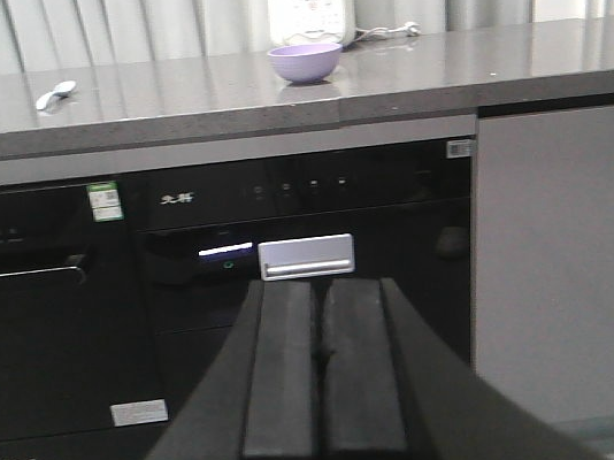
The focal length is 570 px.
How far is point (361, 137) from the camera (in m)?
0.943
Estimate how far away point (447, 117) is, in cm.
94.0
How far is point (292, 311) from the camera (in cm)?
9.8
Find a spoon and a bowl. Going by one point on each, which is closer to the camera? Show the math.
Spoon: at (63, 87), depth ~ 112.0 cm
Bowl: at (309, 62), depth ~ 99.1 cm
Compare the depths: 99.1 < 112.0
Answer: bowl
